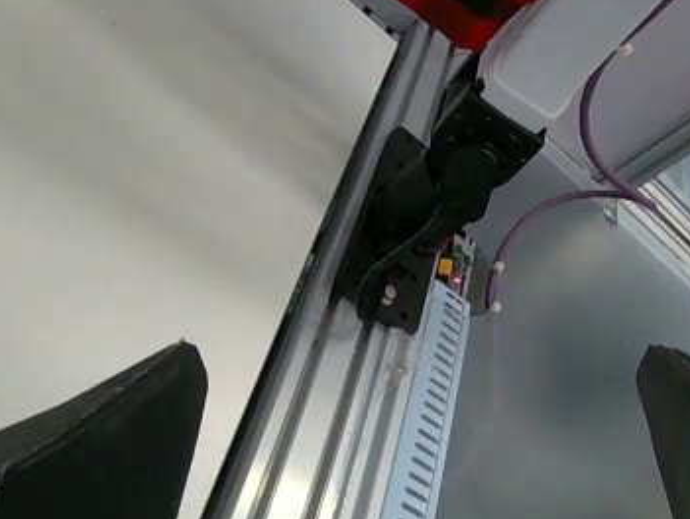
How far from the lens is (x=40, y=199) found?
1.423ft

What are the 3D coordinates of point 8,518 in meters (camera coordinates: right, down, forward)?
(-0.036, 0.028, 0.085)

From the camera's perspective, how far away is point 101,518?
108 mm

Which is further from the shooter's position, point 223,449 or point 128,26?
point 128,26

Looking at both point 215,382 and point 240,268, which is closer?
point 215,382

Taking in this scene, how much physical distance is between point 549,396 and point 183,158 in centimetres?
34.5

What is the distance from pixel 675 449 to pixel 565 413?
1.713 ft

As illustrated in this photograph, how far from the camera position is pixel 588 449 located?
61.9 centimetres

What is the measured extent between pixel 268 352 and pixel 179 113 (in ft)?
0.568

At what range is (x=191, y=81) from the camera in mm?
552

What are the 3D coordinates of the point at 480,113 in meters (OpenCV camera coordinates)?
(0.087, -0.093, 0.482)

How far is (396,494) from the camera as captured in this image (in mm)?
475

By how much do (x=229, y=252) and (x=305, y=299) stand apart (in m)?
0.063

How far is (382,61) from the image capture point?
0.722 meters

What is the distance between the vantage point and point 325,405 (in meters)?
0.478

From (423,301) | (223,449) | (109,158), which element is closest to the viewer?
(223,449)

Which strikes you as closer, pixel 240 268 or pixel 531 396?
pixel 240 268

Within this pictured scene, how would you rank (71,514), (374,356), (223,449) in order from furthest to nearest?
(374,356) → (223,449) → (71,514)

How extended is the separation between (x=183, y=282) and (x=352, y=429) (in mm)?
137

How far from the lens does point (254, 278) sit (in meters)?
0.496

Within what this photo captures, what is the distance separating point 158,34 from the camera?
21.88 inches

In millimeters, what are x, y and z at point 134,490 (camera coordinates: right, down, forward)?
(-31, 35, 119)

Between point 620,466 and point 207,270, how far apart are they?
0.394 meters
